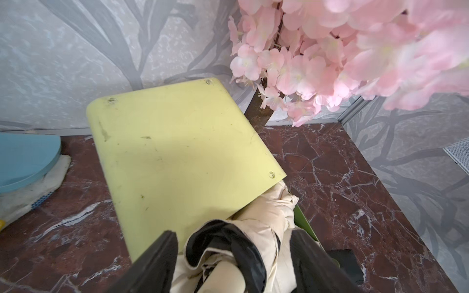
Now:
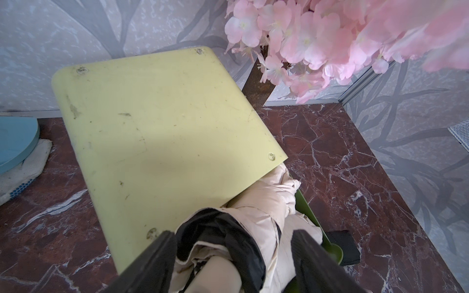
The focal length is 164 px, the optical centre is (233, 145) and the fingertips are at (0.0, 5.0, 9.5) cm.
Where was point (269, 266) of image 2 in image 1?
[270, 272]
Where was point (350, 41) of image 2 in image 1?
[334, 78]
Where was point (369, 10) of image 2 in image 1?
[347, 56]
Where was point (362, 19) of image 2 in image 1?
[340, 63]
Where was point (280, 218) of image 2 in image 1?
[279, 230]
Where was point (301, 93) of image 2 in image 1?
[297, 117]
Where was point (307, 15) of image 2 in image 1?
[298, 57]
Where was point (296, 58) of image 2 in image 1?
[290, 90]
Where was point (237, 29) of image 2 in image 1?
[241, 66]
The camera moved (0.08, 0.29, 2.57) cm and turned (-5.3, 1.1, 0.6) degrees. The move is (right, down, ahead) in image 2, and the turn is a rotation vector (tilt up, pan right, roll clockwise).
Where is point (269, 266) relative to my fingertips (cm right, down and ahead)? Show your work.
Same point in image 1: (270, 272)
Lens distortion: small
With the camera's turn undone = (270, 272) rotated by (5.3, -1.1, -0.6) degrees = (266, 249)
Parallax in y = 249 - 266 = -17 px
Pixels from centre = 249 - 145 = 104 px
Depth = (focal length × move down - pixels from centre × move ahead) / parallax = (164 × 0.29 - 104 × 2.57) / (-17) = (47.56 - 267.28) / (-17) = -219.72 / (-17) = 12.9 cm
Right of the camera ≈ 2.9 cm
Down from the camera ≈ 8.9 cm
Offset = (right, down, depth) - fingertips = (2.9, 8.9, 12.9) - (0.0, 5.0, 9.5) = (2.9, 3.9, 3.4) cm
Between the fingers? no
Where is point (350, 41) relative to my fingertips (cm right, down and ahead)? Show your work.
Same point in image 1: (334, 78)
Lens distortion: small
With the camera's turn undone = (334, 78) rotated by (5.3, -1.1, -0.6) degrees = (333, 59)
Parallax in y = 59 - 41 = 18 px
Pixels from centre = 59 - 145 = -86 px
Depth = (focal length × move down - pixels from centre × move ahead) / parallax = (164 × 0.29 - (-86) × 2.57) / 18 = (47.56 - (-221.02)) / 18 = 268.58 / 18 = 14.9 cm
Right of the camera ≈ 10.6 cm
Down from the camera ≈ -8.9 cm
Offset = (right, down, depth) - fingertips = (10.6, -8.9, 14.9) - (0.0, 5.0, 9.5) = (10.6, -13.9, 5.4) cm
Between the fingers? no
